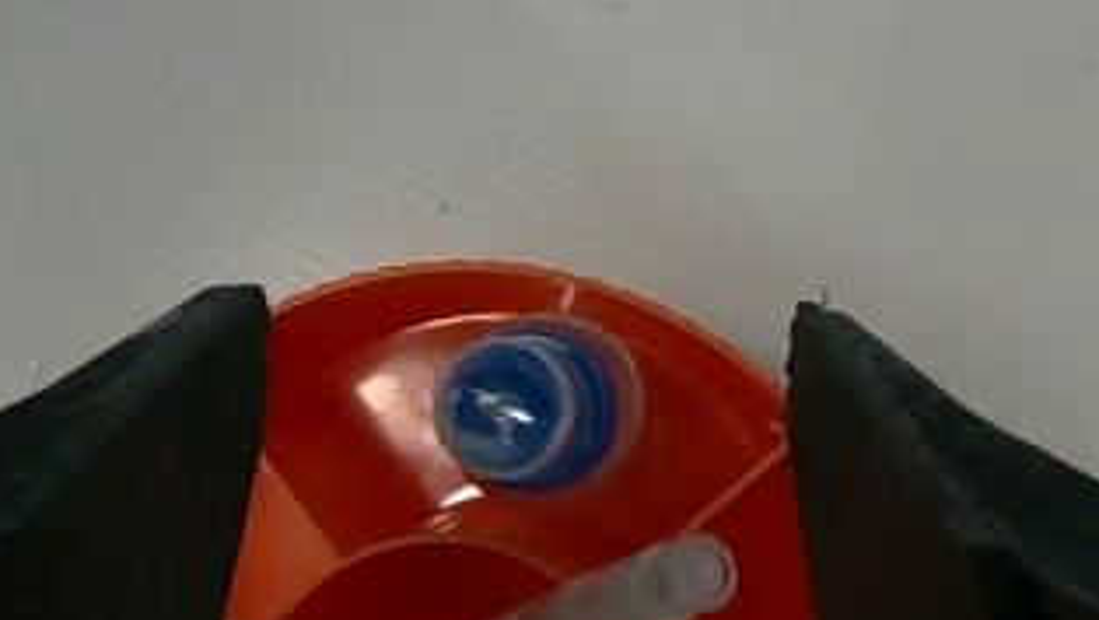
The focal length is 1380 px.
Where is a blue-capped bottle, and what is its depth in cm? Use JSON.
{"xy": [540, 408], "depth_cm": 16.5}
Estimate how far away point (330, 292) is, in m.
0.231
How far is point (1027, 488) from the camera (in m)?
0.092
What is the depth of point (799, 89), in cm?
33.1
